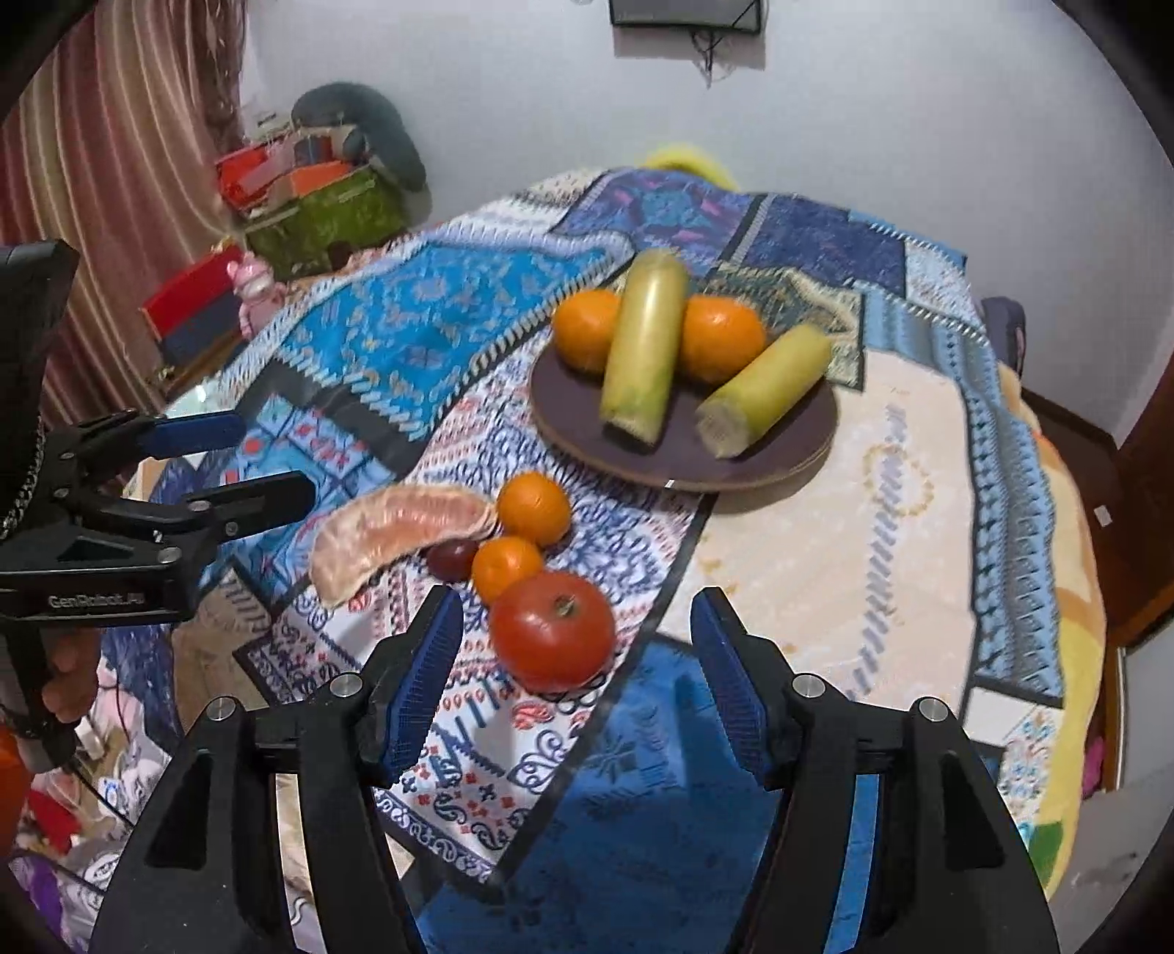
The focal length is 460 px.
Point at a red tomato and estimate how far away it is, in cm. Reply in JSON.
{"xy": [552, 627], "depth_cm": 15.4}
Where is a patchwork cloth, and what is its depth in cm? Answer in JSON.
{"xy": [923, 568], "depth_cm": 18.8}
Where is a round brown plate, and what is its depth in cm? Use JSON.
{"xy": [564, 398], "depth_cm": 27.4}
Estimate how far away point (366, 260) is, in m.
0.897
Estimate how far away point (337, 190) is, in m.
1.078
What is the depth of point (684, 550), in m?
0.210
